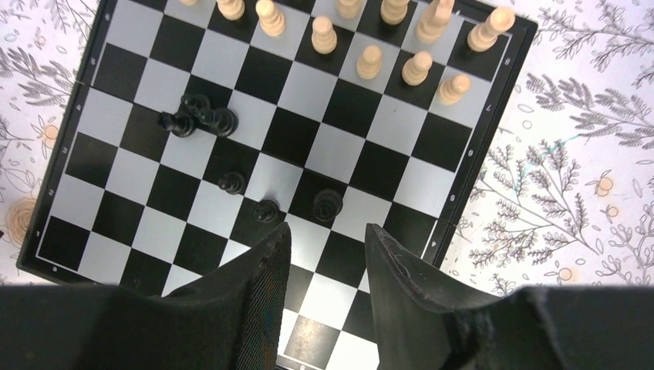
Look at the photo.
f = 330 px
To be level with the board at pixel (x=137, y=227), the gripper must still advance 0.046 m.
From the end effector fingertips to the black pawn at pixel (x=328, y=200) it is 0.072 m.
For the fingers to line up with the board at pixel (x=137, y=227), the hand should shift 0.134 m left.
